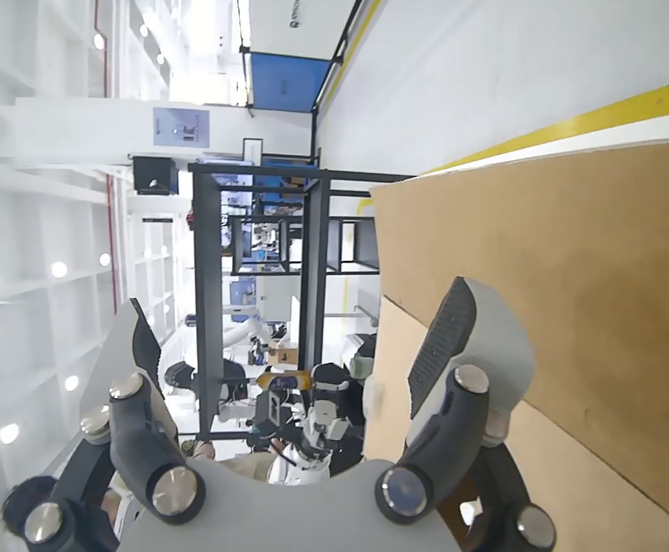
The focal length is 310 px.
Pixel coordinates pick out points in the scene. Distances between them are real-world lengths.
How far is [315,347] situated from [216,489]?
2.769 ft

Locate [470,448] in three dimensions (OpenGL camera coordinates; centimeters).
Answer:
(2.8, -3.6, -6.5)

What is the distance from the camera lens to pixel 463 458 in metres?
0.064

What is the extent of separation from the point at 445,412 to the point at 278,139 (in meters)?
3.983

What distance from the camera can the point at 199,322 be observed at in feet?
2.634

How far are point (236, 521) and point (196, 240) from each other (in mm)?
820

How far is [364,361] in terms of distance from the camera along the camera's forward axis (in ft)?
3.965

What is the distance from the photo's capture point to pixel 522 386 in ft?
0.241

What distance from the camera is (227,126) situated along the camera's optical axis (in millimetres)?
3501

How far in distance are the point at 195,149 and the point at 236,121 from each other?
58.9 centimetres

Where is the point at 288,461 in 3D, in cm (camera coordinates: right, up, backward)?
(-8.2, -33.4, -54.6)

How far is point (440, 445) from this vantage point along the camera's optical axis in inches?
2.58

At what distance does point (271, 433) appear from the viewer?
50.7 centimetres

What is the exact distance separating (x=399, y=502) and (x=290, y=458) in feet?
1.909

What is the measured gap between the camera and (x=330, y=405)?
1.742ft

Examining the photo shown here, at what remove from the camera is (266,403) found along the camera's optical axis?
518 mm

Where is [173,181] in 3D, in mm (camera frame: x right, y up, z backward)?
(-2133, 1208, -3885)

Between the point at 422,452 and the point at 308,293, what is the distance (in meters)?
1.078
